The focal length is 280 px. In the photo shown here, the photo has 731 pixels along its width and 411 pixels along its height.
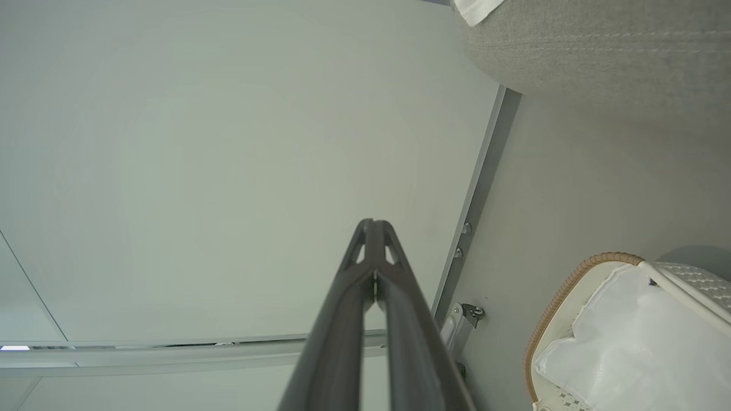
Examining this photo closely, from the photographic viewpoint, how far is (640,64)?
0.150 m

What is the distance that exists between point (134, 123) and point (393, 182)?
58.9cm

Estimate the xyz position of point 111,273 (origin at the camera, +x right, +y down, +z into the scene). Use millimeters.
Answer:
(-697, 130, 743)

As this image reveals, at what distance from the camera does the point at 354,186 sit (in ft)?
2.401

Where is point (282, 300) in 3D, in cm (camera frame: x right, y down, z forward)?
(-27.0, 24.0, 90.1)

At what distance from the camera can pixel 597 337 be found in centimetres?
42.1

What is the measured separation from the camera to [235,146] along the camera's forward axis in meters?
0.632

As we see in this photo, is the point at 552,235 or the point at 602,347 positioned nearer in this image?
the point at 602,347

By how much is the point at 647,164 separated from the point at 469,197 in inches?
16.03

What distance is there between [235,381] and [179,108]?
0.760 metres

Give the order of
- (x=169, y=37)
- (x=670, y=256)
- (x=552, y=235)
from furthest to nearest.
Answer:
1. (x=552, y=235)
2. (x=169, y=37)
3. (x=670, y=256)

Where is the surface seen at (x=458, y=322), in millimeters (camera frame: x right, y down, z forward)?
(287, 299, 868)

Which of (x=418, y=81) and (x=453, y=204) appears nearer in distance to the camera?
(x=418, y=81)

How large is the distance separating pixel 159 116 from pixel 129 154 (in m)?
0.114

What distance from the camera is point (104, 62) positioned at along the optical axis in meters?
0.505

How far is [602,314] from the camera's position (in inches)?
15.96

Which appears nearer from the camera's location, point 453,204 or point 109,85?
point 109,85

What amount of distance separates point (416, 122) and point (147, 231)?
0.720 metres

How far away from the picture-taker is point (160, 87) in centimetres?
54.4

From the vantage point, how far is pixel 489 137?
713mm

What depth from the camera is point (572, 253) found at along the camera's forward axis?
55.7cm

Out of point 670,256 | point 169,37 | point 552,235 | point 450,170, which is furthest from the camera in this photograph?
point 450,170

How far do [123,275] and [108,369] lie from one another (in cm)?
29.6
